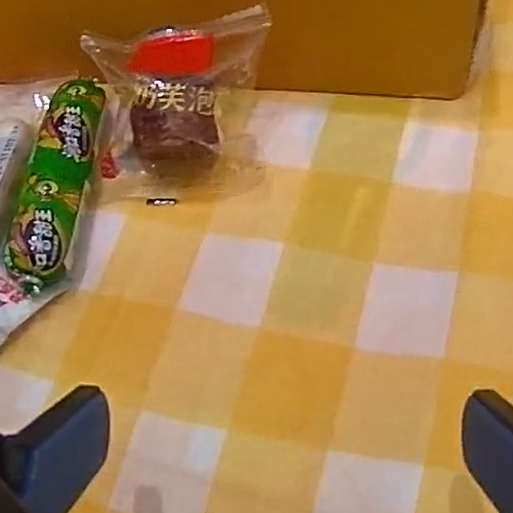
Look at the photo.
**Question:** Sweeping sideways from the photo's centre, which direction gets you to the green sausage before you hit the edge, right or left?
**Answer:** left

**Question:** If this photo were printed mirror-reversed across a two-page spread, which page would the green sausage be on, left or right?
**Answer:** right

